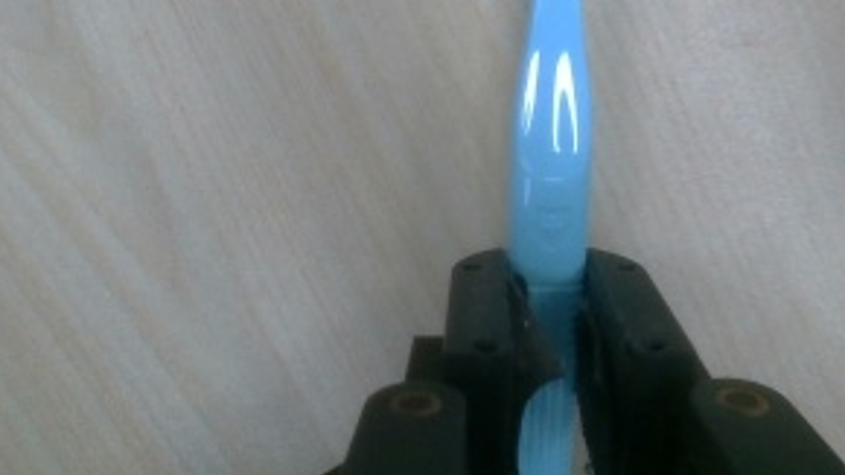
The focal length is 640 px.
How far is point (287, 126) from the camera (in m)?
0.12
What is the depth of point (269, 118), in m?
0.12
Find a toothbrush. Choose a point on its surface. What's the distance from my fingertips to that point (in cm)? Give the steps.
Where the fingertips would meet: pixel (535, 295), depth ≈ 11.2 cm
Toothbrush: pixel (552, 135), depth ≈ 9.0 cm
Ahead = object depth − fingertip depth = 9.0 − 11.2 = -2.2 cm
Right of the fingertips ≈ 0.1 cm
Down from the fingertips ≈ -2.4 cm
Total distance = √(ahead² + right² + down²) = √((-2.2)² + 0.1² + (-2.4)²) = 3.3 cm
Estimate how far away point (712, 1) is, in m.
0.11
